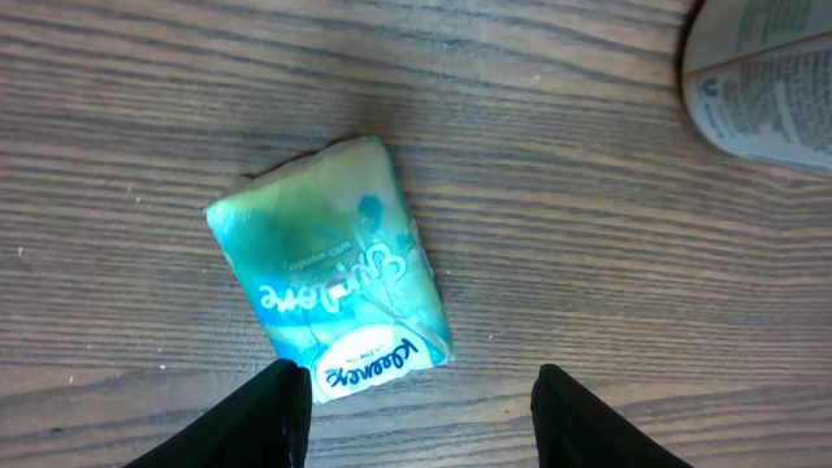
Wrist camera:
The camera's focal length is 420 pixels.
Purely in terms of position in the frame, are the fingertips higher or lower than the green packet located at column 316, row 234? In the frame, the fingertips appear lower than the green packet located at column 316, row 234.
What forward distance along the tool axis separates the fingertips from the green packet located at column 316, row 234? Ignoring sideways offset, the green packet located at column 316, row 234 is ahead of the fingertips along the gripper's pointing direction by 3.3 cm.
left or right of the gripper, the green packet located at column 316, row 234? Compared with the jaws, the green packet located at column 316, row 234 is off to the left.
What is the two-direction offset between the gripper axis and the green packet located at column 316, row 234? The in-plane displacement from the gripper axis to the green packet located at column 316, row 234 amounts to 2.7 cm left and 2.2 cm up.
